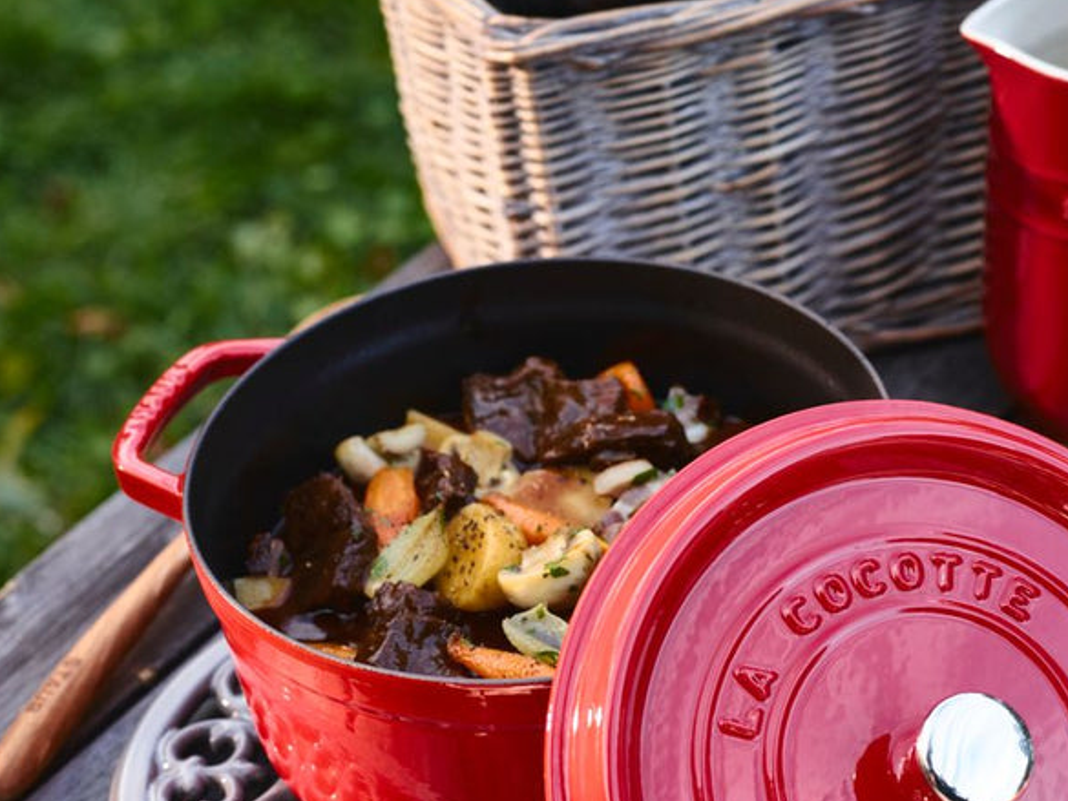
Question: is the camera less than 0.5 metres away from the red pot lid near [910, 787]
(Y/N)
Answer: N

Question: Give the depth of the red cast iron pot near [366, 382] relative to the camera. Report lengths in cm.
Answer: Approximately 121.5 centimetres

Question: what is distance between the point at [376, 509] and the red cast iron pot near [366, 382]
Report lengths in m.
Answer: Approximately 0.070 metres

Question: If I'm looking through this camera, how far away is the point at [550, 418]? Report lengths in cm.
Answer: Approximately 119.1 centimetres

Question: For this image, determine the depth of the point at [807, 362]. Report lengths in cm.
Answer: Approximately 116.9 centimetres

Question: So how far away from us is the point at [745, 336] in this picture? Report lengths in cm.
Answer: Approximately 119.2 centimetres

